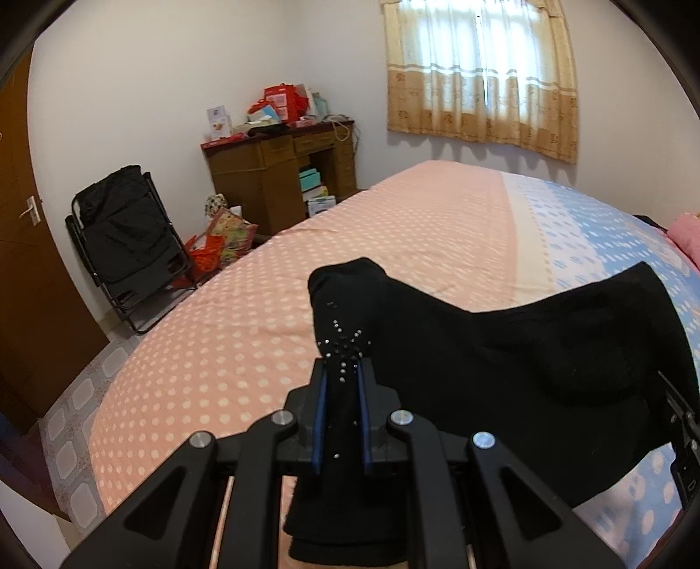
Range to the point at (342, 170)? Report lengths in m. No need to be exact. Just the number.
2.0
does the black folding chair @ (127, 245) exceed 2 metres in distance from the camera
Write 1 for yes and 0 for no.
0
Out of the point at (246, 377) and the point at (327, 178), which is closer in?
point at (246, 377)
